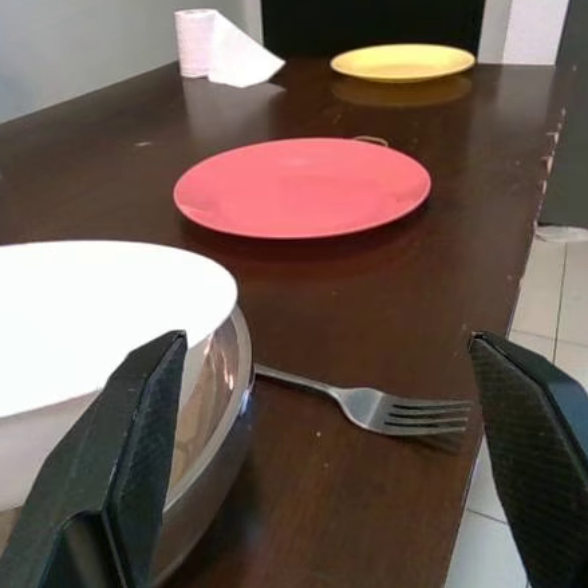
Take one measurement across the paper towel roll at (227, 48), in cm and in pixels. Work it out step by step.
True span: about 16.9 cm
Edges: (177, 39), (282, 59)
Span in the image = sqrt((282 - 177)^2 + (59 - 39)^2) = 107 px
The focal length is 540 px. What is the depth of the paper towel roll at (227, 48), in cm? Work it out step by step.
Distance from the camera = focal length * true span / span in the image = 540 * 16.9 / 107 = 85.3 cm
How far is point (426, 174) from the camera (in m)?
0.429
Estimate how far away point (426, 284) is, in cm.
32.4
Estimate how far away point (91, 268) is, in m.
0.222
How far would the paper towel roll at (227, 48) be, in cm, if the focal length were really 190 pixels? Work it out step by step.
Distance from the camera = focal length * true span / span in the image = 190 * 16.9 / 107 = 30.0 cm
